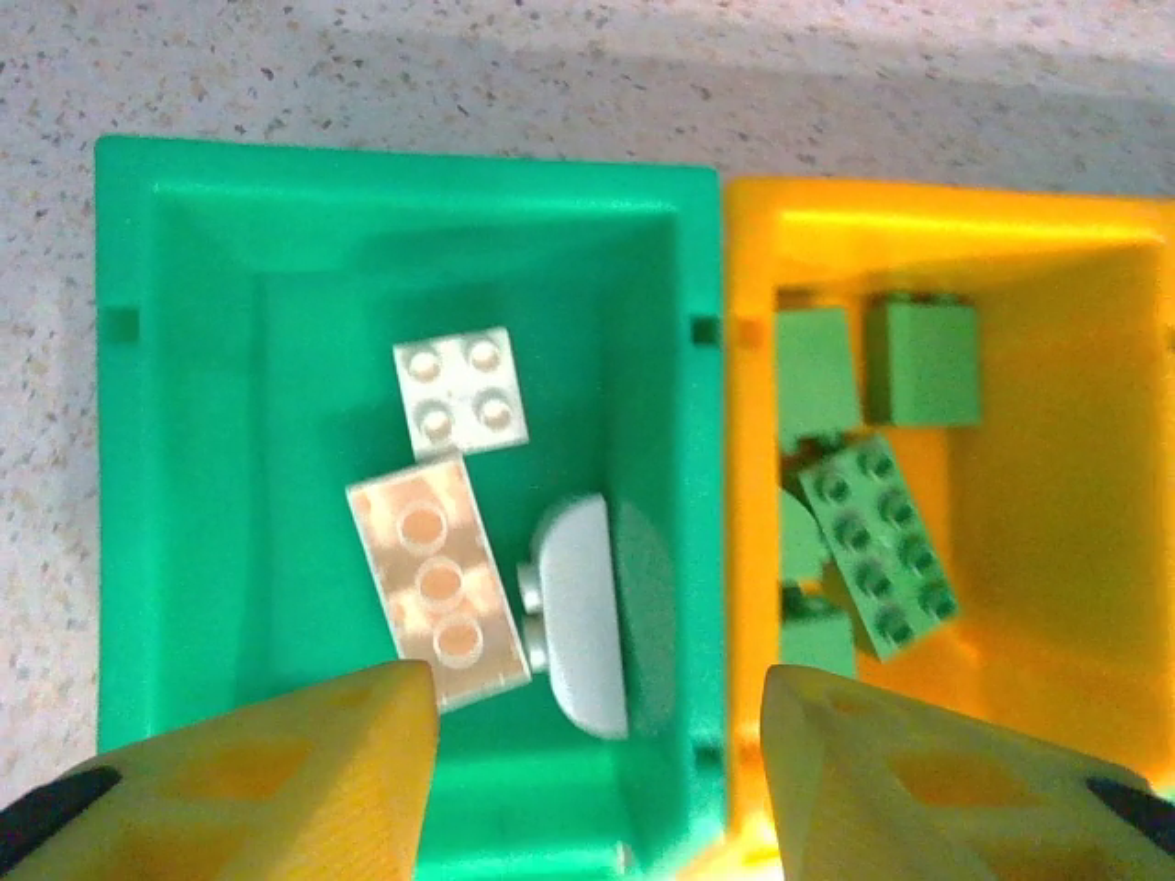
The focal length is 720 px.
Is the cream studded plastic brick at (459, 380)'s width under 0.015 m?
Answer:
no
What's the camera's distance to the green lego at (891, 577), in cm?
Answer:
About 21.5 cm.
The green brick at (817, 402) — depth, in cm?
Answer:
Maybe 21.6 cm.
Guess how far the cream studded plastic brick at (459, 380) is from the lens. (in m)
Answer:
The cream studded plastic brick at (459, 380) sits about 0.197 m away.
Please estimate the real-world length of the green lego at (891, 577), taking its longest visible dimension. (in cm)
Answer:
Maybe 6.1 cm.
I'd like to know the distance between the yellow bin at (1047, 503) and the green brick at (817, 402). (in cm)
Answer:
The distance is about 6.7 cm.
